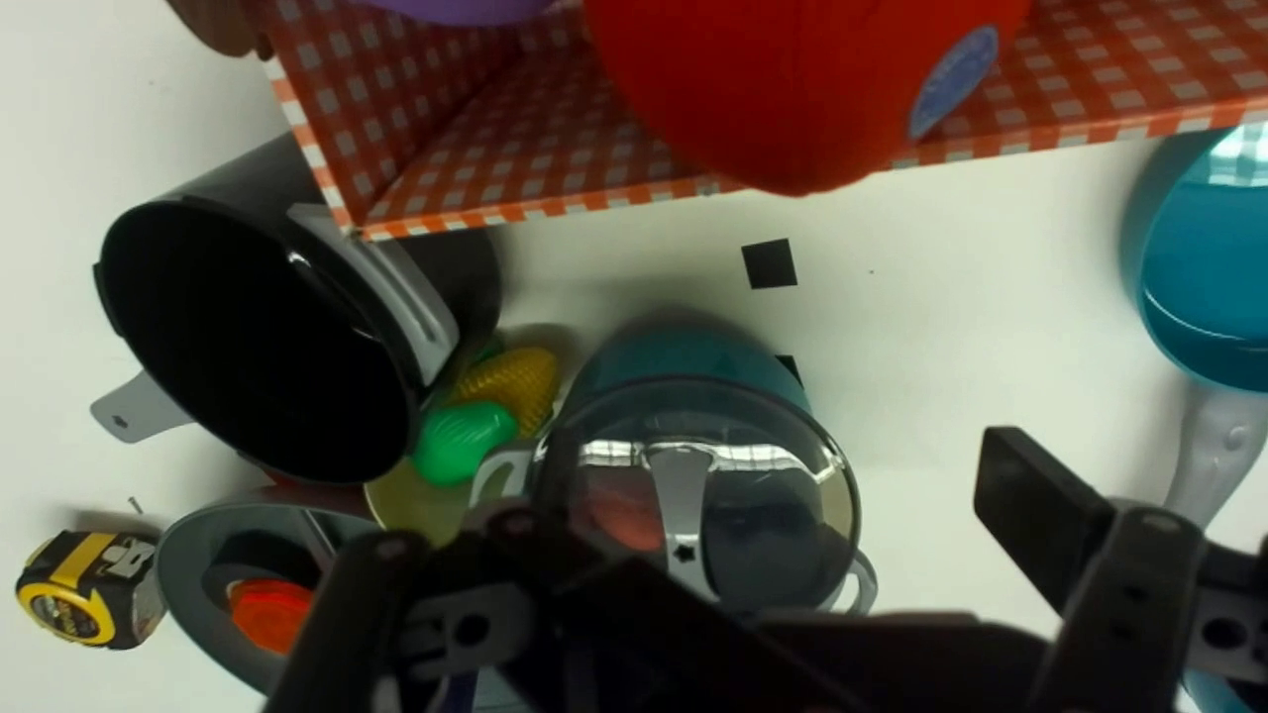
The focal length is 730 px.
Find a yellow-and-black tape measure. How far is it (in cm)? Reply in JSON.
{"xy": [91, 592], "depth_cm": 42.2}
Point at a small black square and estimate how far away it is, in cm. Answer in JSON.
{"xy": [770, 264], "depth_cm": 28.6}
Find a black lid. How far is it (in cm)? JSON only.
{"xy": [718, 485], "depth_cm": 23.6}
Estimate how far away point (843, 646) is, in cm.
9.1
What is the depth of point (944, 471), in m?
0.33
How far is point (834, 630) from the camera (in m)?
0.09
